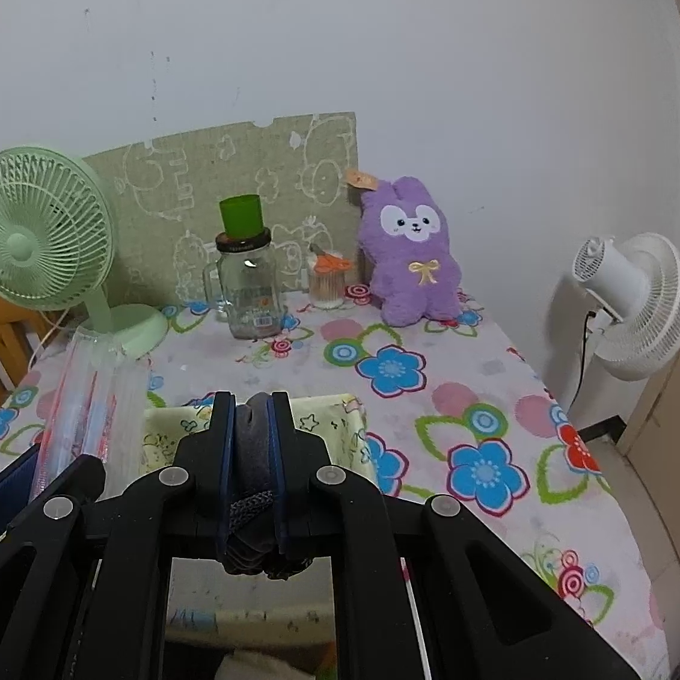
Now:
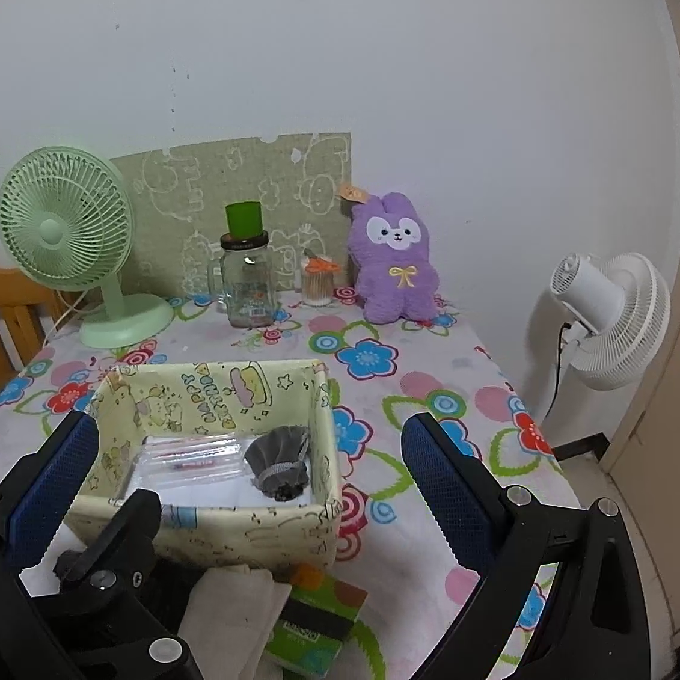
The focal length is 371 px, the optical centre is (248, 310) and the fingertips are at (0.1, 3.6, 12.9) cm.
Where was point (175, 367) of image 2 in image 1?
[173, 411]
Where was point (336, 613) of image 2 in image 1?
out of view
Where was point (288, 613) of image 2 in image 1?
out of view
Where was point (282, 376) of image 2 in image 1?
[305, 416]
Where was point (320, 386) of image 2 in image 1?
[355, 432]
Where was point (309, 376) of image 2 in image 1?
[338, 415]
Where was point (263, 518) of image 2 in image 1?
[301, 625]
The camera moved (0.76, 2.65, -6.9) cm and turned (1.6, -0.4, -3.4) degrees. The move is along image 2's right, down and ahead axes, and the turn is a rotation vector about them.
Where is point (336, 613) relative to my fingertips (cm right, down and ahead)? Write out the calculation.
In image 1: out of view, so can't triangulate
Depth ≈ 17.0 cm
Right of the camera ≈ 5.5 cm
Down from the camera ≈ 19.1 cm
From the fingertips = (right, down, depth) - fingertips = (5.5, 19.1, 17.0) - (0.1, 3.6, 12.9) = (5.4, 15.5, 4.1) cm
Is that point where the fingertips would close? no
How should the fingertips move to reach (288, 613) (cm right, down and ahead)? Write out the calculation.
In image 1: out of view, so can't triangulate
Depth ≈ 17.1 cm
Right of the camera ≈ 2.5 cm
Down from the camera ≈ 18.7 cm
From the fingertips = (right, down, depth) - fingertips = (2.5, 18.7, 17.1) - (0.1, 3.6, 12.9) = (2.4, 15.1, 4.2) cm
Is that point where the fingertips would close? no
